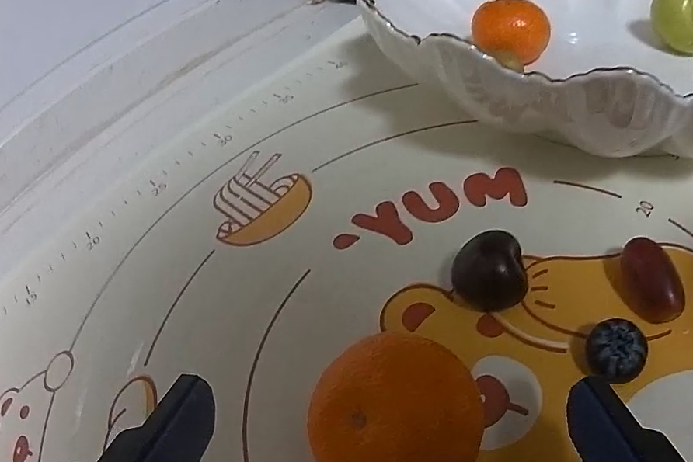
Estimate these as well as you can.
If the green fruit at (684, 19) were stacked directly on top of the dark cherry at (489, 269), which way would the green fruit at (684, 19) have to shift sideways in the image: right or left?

left

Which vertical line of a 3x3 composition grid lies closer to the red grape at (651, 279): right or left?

right

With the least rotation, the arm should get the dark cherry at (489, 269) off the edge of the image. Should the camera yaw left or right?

left

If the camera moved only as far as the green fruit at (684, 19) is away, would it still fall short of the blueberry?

no

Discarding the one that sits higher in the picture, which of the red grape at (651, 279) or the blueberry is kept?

the blueberry

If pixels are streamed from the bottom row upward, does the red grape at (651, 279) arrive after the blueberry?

yes

